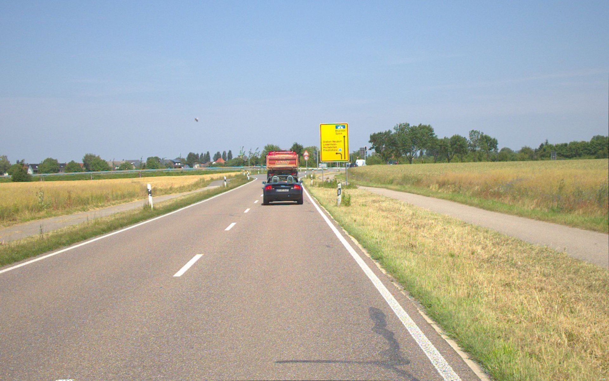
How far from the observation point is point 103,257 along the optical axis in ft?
63.9

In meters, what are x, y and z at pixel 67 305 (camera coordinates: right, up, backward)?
(-2.67, -1.34, -12.36)

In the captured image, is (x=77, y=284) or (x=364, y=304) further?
(x=77, y=284)

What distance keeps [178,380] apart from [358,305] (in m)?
4.61

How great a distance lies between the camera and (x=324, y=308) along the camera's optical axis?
39.1 feet

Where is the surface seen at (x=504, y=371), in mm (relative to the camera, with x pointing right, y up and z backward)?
(1499, -1358, -8057)

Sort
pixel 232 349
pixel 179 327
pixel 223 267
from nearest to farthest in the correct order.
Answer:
pixel 232 349 < pixel 179 327 < pixel 223 267

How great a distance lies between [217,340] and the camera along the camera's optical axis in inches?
377

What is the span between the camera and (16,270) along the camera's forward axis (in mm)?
17215

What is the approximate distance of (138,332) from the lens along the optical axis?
33.3 ft

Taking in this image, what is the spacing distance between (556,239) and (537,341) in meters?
15.5

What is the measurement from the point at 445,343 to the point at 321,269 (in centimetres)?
692

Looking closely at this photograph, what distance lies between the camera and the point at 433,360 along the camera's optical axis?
8.82 metres

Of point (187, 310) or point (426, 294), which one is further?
point (426, 294)

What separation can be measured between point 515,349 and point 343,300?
4172 mm

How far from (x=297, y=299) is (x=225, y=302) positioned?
0.89m

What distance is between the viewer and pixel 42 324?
35.8 ft

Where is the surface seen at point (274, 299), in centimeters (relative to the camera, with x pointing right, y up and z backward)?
(-33, -132, -1278)

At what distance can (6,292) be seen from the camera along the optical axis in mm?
13994

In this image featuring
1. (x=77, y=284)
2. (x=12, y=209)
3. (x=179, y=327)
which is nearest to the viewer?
(x=179, y=327)

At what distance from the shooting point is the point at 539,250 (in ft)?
68.5

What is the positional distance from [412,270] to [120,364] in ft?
25.4

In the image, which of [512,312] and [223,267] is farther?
[223,267]
